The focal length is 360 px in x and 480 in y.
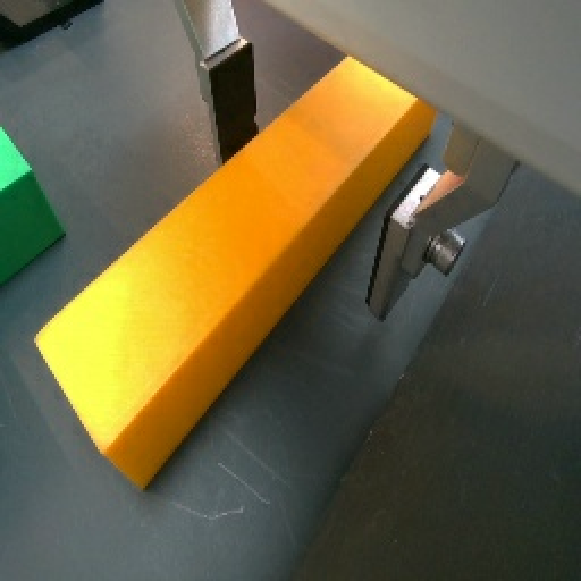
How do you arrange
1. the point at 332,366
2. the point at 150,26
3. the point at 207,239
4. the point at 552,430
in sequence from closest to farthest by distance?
1. the point at 552,430
2. the point at 207,239
3. the point at 332,366
4. the point at 150,26

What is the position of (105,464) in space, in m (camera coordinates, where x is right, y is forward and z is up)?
(-0.063, 0.124, -0.046)

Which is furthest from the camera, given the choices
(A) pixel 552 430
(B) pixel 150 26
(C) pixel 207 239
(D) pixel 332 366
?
(B) pixel 150 26

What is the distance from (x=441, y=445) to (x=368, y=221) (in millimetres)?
93

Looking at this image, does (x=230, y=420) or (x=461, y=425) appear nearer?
(x=461, y=425)

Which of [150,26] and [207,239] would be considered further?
[150,26]

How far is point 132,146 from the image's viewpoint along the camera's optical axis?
0.622 feet

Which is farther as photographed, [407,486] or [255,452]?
[255,452]

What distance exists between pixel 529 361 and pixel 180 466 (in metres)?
0.115

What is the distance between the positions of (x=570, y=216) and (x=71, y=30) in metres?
0.290

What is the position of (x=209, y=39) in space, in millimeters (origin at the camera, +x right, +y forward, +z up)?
(-28, 134, 72)

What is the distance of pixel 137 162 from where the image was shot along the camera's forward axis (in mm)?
185

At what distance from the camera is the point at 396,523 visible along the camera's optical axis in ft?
0.313

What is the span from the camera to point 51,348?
10.1cm

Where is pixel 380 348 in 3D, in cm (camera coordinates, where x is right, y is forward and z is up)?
(4.0, 14.6, -1.8)

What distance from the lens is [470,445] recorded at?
0.097m

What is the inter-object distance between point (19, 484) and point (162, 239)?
0.080 m

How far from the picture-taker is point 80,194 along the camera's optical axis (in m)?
0.174

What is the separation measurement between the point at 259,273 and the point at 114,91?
0.511 ft

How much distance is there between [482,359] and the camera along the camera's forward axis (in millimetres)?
114

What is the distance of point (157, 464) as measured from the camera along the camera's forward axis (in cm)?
11.7

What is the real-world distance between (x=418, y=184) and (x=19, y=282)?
16.4 centimetres

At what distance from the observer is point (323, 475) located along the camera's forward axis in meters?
0.125
